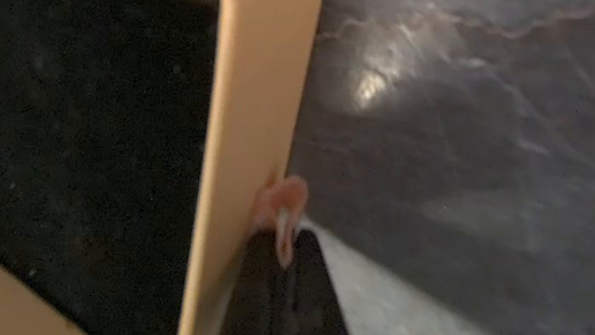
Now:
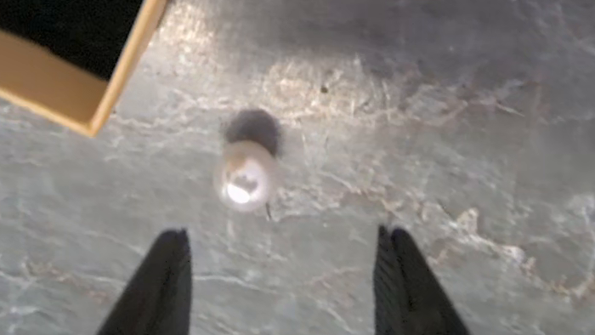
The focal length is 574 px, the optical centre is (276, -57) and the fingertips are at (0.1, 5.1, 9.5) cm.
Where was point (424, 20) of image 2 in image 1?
[575, 271]
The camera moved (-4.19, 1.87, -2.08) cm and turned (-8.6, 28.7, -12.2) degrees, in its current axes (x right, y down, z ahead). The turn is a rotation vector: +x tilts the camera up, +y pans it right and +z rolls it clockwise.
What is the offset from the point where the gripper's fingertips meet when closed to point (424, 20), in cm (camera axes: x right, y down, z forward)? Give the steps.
Same point in image 1: (575, 271)
Lens distortion: small
With the camera's turn undone = (575, 271) rotated by (8.6, -28.7, 12.2) degrees = (203, 160)
Shift in x = 203 − 424 = -221 px
Pixels from centre = 203 − 276 = -73 px
Depth = (focal length × move right − pixels from centre × move ahead) / shift = (574 × (-4.19) − (-73) × (-2.08)) / (-221) = (-2405.06 − 151.84) / (-221) = -2556.9 / (-221) = 11.6 cm
Right of the camera = (x − centre x) × depth / focal length = (424 − 276) × 11.6 / 574 = 3.0 cm
Down from the camera = (y − centre y) × depth / focal length = (20 − (-57)) × 11.6 / 574 = 1.6 cm
Offset = (right, down, depth) − fingertips = (3.0, 1.6, 11.6) − (0.1, 5.1, 9.5) = (2.9, -3.5, 2.1) cm
Is that point where the fingertips would close? no
